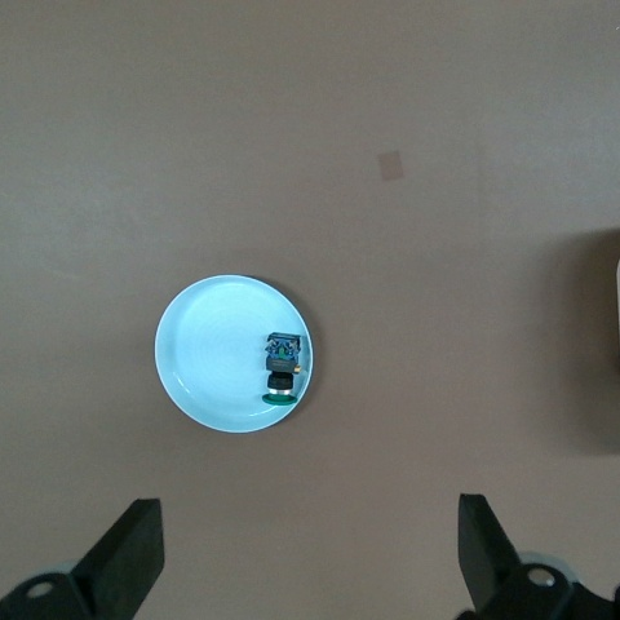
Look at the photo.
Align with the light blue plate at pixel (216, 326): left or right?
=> Left.
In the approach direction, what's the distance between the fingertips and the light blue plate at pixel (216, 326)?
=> 42.3cm or so.
